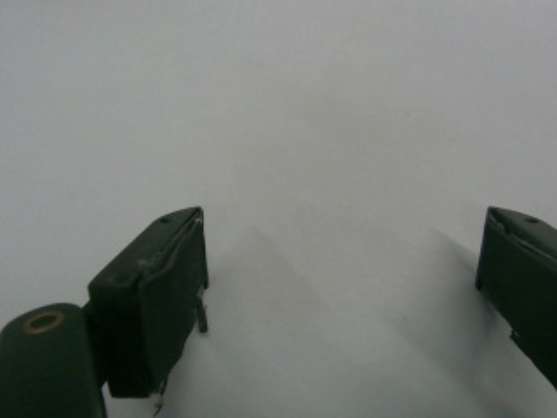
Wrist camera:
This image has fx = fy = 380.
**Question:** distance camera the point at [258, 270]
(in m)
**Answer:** In this image, the depth of the point at [258, 270] is roughly 0.109 meters.

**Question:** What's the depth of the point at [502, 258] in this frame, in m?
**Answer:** The point at [502, 258] has a depth from the camera of 0.078 meters.

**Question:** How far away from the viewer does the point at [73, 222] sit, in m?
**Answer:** The depth of the point at [73, 222] is 0.123 meters.

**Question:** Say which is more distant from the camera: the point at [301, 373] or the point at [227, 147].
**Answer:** In terms of distance to the camera, between the point at [301, 373] and the point at [227, 147] the larger belongs to the point at [227, 147].

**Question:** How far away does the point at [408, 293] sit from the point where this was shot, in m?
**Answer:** The distance from the camera to the point at [408, 293] is 0.102 meters.

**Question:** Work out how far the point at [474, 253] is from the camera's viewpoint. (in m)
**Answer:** The estimated depth of the point at [474, 253] from the camera is 0.106 meters.

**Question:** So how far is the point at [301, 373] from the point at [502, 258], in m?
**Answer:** distance from the point at [301, 373] to the point at [502, 258] is roughly 0.055 meters

